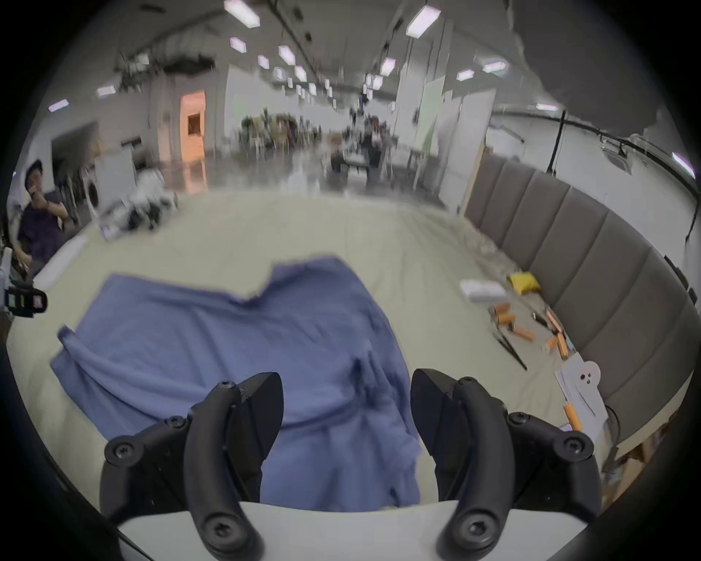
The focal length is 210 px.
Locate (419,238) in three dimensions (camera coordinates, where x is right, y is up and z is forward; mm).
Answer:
(207, 130, 598)

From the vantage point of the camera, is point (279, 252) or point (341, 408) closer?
point (341, 408)

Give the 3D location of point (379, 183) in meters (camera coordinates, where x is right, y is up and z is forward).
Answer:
(0.501, 1.679, 3.311)

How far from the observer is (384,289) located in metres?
0.40

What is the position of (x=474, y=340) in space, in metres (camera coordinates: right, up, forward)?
(0.224, -0.107, 0.322)

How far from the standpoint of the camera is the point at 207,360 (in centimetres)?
22.8

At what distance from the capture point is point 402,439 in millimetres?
190

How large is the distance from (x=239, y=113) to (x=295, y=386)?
7.22 m

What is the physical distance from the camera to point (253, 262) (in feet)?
1.33

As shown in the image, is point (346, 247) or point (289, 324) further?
point (346, 247)

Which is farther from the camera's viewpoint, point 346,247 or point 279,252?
point 346,247

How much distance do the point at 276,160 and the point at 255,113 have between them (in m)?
2.33

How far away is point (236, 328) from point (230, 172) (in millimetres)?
4214

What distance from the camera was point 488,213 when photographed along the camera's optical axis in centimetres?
70.4

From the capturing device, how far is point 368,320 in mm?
322

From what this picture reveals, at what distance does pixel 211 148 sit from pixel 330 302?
722.3 centimetres

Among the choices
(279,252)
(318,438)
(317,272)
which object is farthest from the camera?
(279,252)

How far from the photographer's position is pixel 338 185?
2.87 m

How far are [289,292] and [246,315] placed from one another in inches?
3.23

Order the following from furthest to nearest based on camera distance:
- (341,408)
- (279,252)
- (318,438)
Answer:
(279,252)
(341,408)
(318,438)

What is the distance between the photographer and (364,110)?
278.0 centimetres

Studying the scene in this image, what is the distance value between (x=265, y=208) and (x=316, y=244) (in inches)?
11.50

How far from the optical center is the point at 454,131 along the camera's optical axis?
7.617ft
